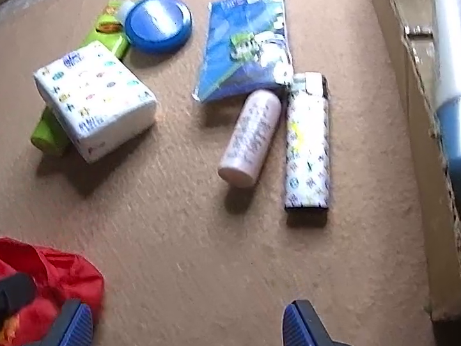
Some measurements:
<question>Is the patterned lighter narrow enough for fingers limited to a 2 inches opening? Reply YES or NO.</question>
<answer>YES.</answer>
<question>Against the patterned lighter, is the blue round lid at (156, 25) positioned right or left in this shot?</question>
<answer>Left.</answer>
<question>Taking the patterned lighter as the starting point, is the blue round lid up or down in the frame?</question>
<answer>Up.</answer>
